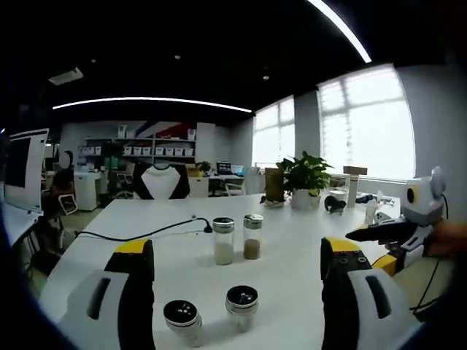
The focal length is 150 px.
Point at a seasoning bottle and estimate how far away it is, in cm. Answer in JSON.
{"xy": [222, 225], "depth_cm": 34.7}
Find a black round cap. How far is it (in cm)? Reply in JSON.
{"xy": [241, 294], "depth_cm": 15.8}
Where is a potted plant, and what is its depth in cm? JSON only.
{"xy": [305, 175], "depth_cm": 90.2}
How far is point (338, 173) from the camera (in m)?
2.142
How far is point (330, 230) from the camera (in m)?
0.548
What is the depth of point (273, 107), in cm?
363.4
